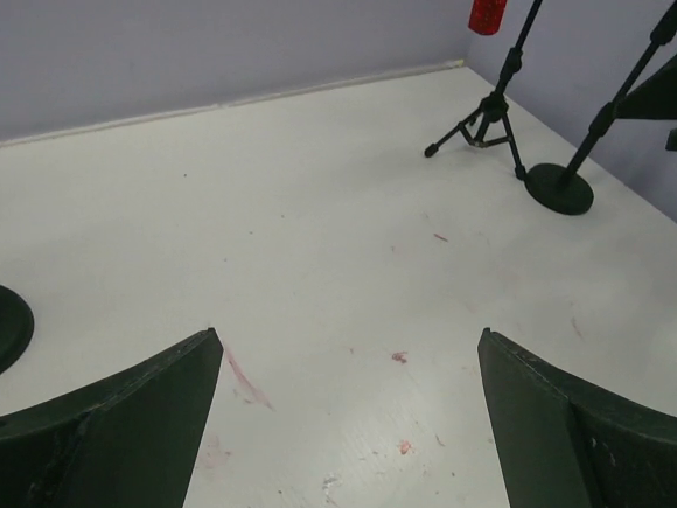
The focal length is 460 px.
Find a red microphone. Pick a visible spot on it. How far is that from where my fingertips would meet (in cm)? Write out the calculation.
Where the fingertips would meet: pixel (348, 343), depth: about 14.9 cm
Red microphone: pixel (486, 18), depth: about 55.1 cm
Ahead = object depth - fingertip depth = 55.1 - 14.9 = 40.2 cm
Right of the fingertips: about 15.0 cm
Down from the fingertips: about -34.4 cm
Distance = sqrt(ahead^2 + right^2 + down^2) = sqrt(40.2^2 + 15.0^2 + (-34.4)^2) = 55.0 cm
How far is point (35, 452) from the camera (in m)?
0.068
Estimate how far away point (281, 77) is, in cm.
73.0
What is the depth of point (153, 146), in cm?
59.5
